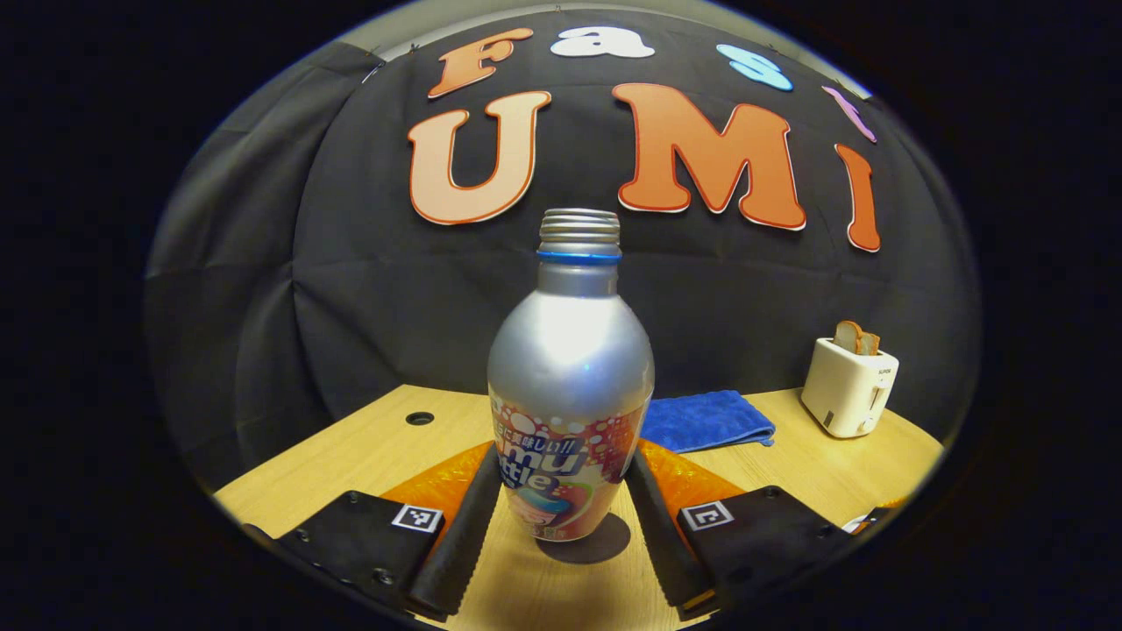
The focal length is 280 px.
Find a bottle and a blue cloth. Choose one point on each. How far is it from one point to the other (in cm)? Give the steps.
Bottle: pixel (571, 362), depth ≈ 8.1 cm
Blue cloth: pixel (691, 423), depth ≈ 37.4 cm
Gap across the image ≈ 26.0 cm
Depth gap = 37.4 − 8.1 = 29.3 cm
Total distance = √(gap across the image² + depth gap²) = √(26.0² + 29.3²) = 39.2 cm
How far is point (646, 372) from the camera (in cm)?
9.0
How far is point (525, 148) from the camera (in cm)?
38.2
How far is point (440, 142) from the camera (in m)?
0.39
